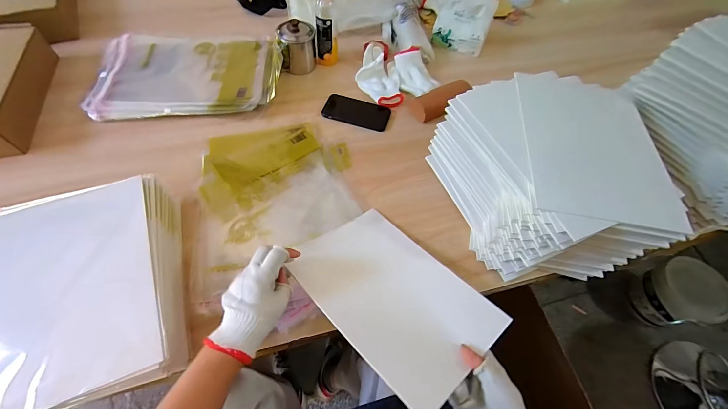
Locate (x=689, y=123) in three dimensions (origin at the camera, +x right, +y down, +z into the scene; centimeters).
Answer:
(53.7, -13.4, 52.3)

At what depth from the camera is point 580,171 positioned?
581 millimetres

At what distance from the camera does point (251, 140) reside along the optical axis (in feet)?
2.123

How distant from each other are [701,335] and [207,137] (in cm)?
188.3

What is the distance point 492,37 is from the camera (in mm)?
908

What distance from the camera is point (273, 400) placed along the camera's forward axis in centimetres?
53.8

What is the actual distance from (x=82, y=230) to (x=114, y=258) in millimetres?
61

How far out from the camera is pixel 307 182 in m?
0.617

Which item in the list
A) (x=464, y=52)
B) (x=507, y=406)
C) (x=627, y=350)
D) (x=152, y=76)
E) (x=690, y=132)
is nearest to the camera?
(x=507, y=406)

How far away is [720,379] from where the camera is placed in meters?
1.176

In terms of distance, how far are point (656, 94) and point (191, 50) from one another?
952 mm

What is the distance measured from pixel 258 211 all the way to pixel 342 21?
1.886 feet

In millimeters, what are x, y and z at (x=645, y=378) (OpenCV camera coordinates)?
(1018, 629, 1147)

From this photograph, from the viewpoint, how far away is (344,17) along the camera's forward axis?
2.716ft

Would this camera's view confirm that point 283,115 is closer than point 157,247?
No

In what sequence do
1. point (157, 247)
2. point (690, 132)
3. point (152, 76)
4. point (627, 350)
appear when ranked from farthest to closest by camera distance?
point (627, 350) > point (152, 76) > point (690, 132) > point (157, 247)

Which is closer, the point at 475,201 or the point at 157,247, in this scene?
the point at 157,247

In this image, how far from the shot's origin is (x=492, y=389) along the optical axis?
1.229 feet

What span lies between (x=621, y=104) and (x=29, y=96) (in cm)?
109.4

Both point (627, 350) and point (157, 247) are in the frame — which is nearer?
point (157, 247)

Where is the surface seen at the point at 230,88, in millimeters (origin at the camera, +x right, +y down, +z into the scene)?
(-293, -256, 698)

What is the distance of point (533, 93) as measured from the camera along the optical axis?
61.1 cm

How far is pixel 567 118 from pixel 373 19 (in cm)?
55.4
